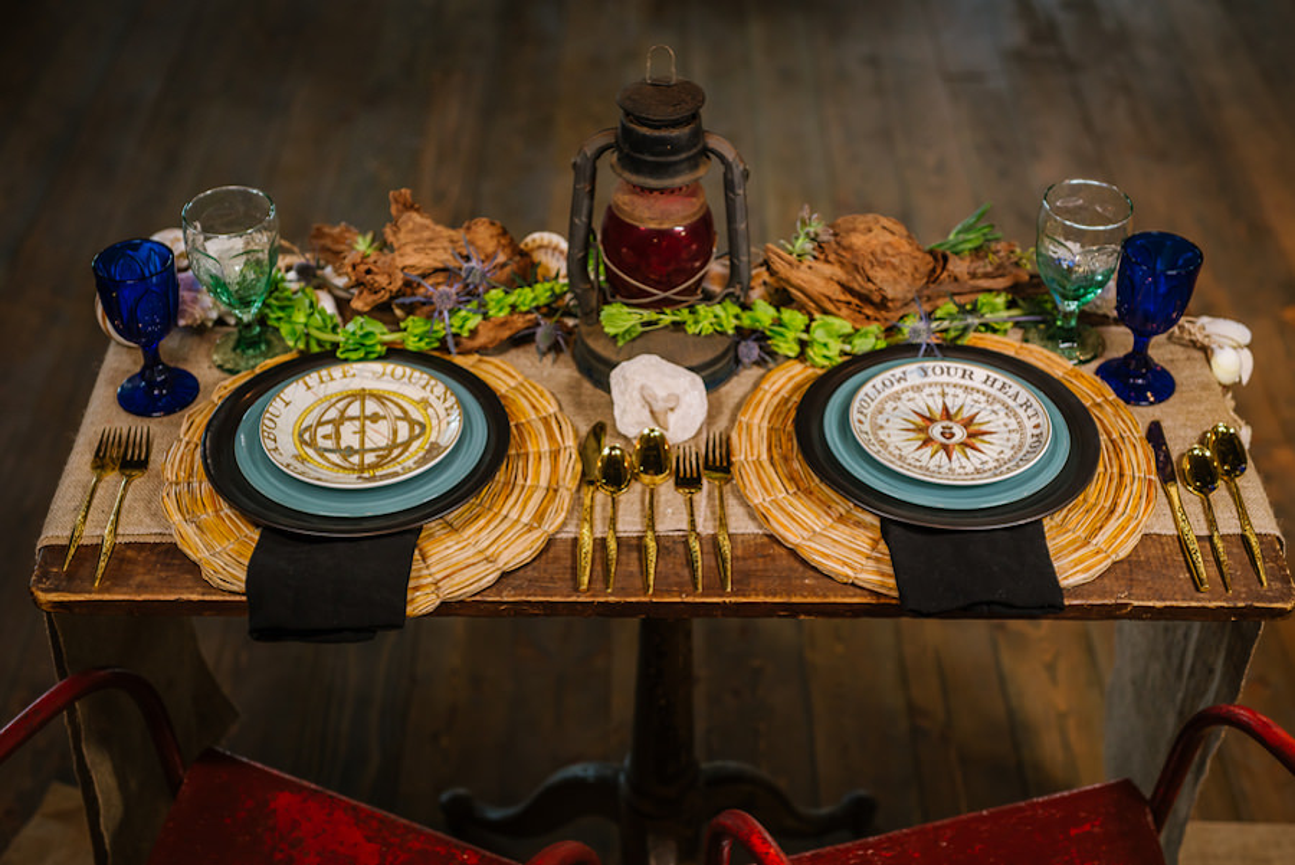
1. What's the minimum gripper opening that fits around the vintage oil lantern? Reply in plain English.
I'd estimate 0.6 feet.
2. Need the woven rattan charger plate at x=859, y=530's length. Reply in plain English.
I'd guess 1.3 feet.
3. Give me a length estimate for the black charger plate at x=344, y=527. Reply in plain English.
My estimate is 0.9 feet.
